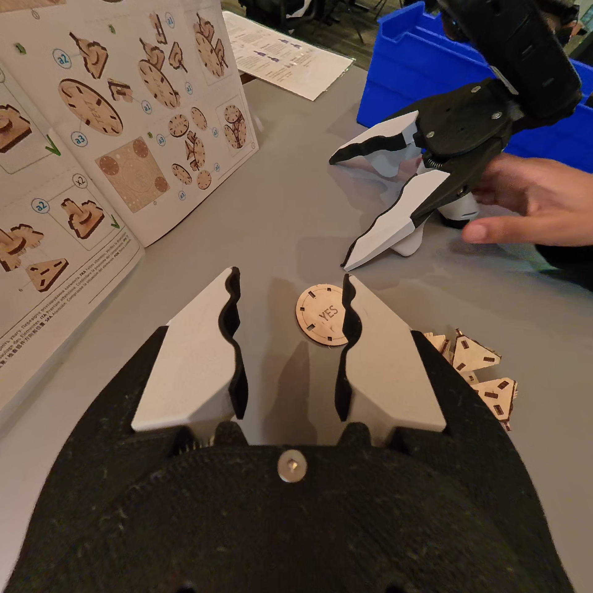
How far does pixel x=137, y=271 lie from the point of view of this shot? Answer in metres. 0.186 m
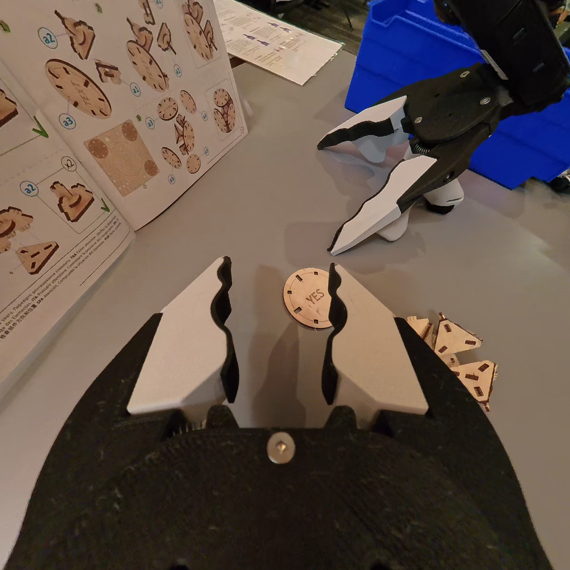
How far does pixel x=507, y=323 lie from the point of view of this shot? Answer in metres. 0.216 m
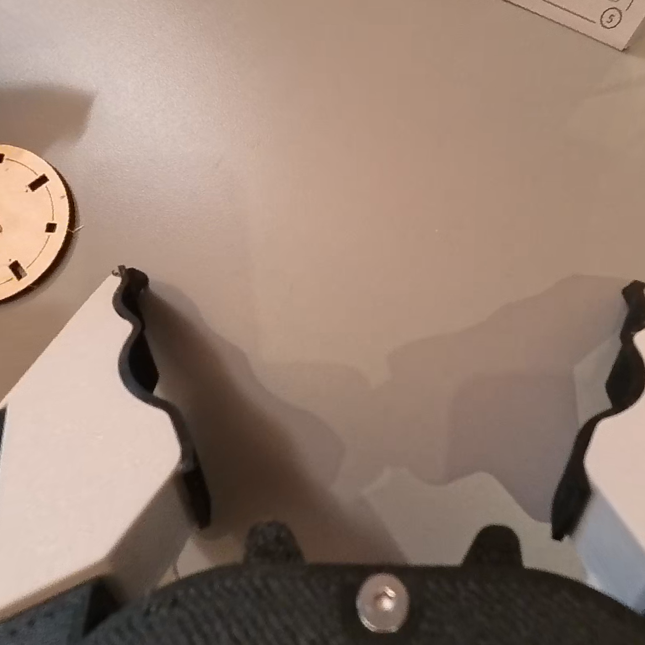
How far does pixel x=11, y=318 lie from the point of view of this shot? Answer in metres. 0.154 m
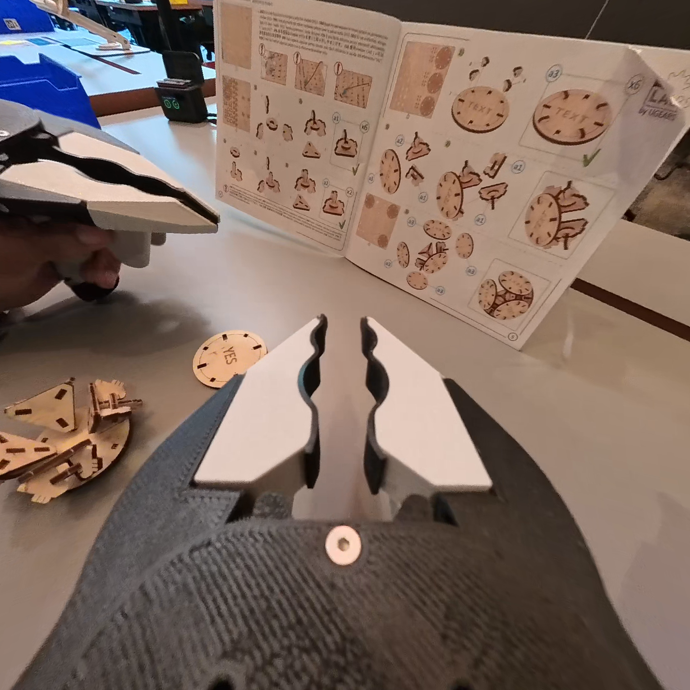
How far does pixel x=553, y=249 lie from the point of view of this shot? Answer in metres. 0.192 m
